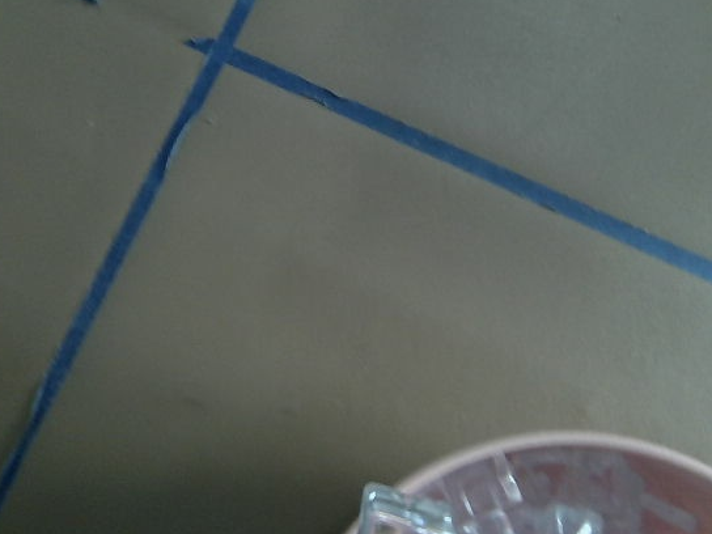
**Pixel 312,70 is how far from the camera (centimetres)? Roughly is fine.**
33 centimetres.

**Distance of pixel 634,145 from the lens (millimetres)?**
319 millimetres.

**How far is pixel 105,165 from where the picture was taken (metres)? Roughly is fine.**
0.32 metres.

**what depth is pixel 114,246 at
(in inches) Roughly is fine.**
12 inches.

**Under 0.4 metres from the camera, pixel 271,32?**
Yes.

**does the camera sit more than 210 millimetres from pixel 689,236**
Yes.

